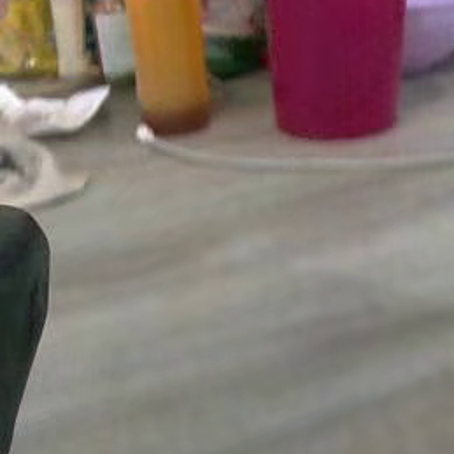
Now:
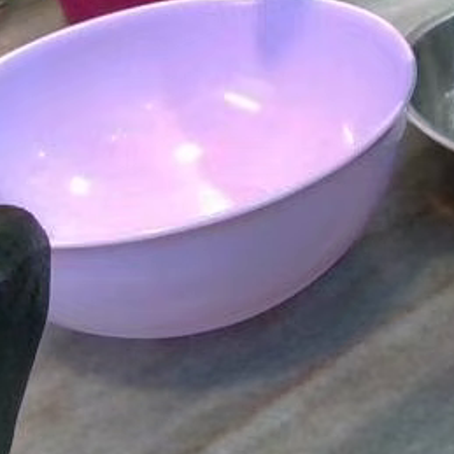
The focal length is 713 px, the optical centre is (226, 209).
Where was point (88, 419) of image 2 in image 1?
out of view
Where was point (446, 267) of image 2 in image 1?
out of view
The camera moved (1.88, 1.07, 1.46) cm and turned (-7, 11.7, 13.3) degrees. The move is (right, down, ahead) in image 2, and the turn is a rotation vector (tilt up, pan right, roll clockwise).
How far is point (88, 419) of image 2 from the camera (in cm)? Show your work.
Match in image 1: out of view, so can't triangulate
Depth by eye: about 18.2 cm
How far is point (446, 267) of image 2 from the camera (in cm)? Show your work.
Match in image 1: out of view, so can't triangulate
Depth by eye: about 20.2 cm
